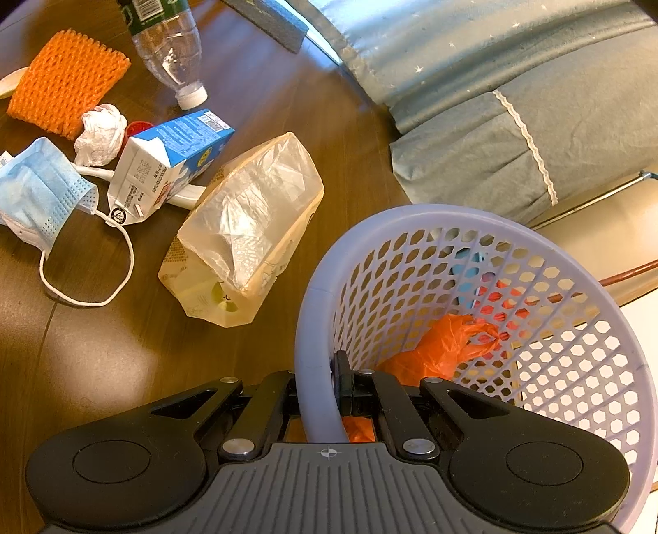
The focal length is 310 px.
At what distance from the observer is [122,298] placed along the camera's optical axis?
17.2 centimetres

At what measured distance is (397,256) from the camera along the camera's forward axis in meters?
0.180

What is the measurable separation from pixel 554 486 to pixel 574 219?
98.4 centimetres

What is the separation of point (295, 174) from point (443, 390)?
0.139m

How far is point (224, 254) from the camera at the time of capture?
13.6cm

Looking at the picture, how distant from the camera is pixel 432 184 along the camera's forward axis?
0.734m

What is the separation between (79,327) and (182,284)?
0.078m

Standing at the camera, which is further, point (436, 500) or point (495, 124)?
point (495, 124)

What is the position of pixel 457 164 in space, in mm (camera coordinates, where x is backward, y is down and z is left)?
(-687, -290, -317)

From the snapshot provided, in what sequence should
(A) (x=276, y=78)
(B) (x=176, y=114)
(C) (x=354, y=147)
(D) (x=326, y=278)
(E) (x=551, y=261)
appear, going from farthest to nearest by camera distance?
(C) (x=354, y=147)
(A) (x=276, y=78)
(B) (x=176, y=114)
(E) (x=551, y=261)
(D) (x=326, y=278)

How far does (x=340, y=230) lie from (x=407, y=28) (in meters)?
0.758

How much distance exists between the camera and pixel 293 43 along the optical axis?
0.605 m

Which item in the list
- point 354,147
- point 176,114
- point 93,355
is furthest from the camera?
point 354,147

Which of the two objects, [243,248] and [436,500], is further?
[243,248]

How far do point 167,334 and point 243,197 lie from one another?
4.55 inches

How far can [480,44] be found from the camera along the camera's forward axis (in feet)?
2.045

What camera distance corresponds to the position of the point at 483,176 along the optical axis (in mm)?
679

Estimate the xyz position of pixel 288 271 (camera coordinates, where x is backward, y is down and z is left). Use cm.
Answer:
(-31.1, -0.7, 4.4)

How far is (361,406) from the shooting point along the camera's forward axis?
86 mm

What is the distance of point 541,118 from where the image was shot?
55.6 centimetres

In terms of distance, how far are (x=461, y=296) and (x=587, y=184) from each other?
0.739 m

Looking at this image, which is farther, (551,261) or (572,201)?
(572,201)

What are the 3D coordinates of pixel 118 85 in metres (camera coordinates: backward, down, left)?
(-0.206, -0.197, 0.217)
